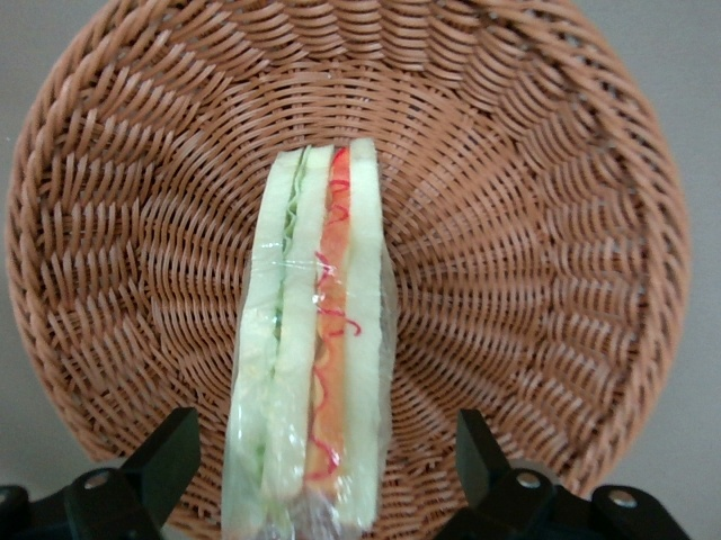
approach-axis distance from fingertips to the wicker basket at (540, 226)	6.5 centimetres
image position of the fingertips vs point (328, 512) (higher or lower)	Higher
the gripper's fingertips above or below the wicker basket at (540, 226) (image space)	Below
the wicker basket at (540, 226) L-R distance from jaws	Right: 10.0 centimetres
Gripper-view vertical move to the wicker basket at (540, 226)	Up
